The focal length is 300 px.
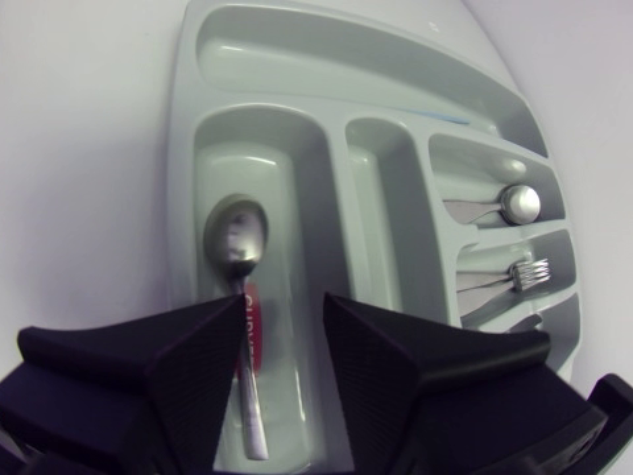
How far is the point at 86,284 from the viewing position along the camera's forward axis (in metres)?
0.102

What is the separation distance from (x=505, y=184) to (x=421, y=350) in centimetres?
28.8

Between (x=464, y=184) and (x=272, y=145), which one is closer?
(x=272, y=145)

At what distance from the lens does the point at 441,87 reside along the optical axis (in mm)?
233

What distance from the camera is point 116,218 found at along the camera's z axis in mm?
114

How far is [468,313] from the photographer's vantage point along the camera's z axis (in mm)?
195

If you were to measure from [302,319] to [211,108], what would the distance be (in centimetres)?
10.3

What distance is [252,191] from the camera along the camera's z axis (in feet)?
0.472

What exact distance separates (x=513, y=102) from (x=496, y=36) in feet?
1.285

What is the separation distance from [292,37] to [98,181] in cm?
14.5

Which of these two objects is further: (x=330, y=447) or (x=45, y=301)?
(x=330, y=447)

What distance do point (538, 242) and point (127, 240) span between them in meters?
0.347

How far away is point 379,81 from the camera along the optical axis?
211 millimetres

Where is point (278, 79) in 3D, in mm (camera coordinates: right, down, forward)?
(-22, -99, 170)

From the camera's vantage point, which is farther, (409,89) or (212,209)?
(409,89)

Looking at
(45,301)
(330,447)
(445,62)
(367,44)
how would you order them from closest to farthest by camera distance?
(45,301)
(330,447)
(367,44)
(445,62)

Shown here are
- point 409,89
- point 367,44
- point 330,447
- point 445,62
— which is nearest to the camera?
point 330,447

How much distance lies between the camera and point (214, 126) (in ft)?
0.385

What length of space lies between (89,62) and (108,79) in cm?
2.3

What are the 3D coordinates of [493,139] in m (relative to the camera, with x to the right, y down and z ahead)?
(0.131, -0.069, 0.183)

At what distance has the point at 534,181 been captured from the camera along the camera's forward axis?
25.5 centimetres

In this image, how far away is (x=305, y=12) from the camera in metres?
0.146

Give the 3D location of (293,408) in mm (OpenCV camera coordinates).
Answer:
(-9, 83, 129)
